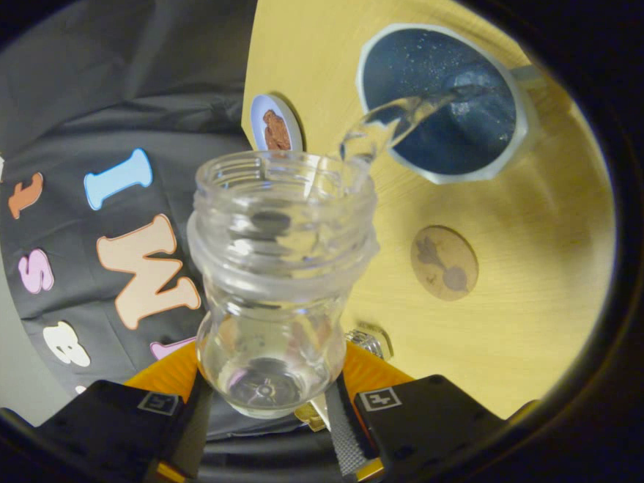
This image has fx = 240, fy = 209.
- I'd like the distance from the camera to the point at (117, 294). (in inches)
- 22in
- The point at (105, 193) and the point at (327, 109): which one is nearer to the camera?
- The point at (327, 109)
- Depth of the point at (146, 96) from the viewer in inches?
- 23in
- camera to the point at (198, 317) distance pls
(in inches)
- 25in
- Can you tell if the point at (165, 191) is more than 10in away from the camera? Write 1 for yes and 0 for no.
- 1
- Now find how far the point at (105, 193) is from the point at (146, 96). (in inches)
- 20in
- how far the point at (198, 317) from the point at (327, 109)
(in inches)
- 28in
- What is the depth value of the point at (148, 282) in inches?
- 23in
